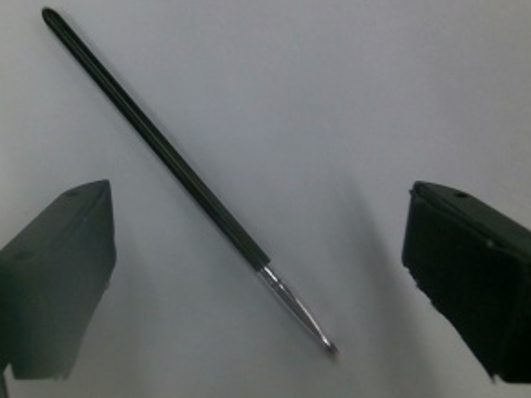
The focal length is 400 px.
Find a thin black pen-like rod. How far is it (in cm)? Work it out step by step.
Position in the image: (247, 247)
Edges: (43, 9), (263, 265)
Size in pixels = √((263 − 43)² + (265 − 9)²) = 338 px
Real size ≈ 11.5 cm
Distance from the camera = focal length × real size ÷ size in pixels = 400 × 11.5 ÷ 338 = 13.6 cm
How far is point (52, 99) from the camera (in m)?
0.137
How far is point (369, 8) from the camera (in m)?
0.131
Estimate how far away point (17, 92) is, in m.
0.138
